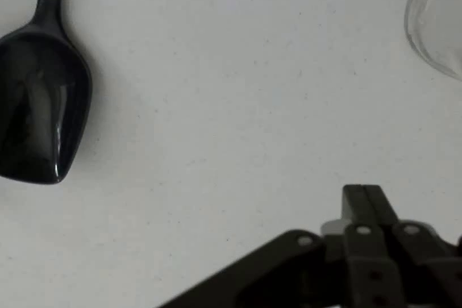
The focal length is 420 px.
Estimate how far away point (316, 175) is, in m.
0.309
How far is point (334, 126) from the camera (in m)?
0.290
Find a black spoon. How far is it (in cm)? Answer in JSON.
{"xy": [36, 75], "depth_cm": 21.9}
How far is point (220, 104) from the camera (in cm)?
26.8
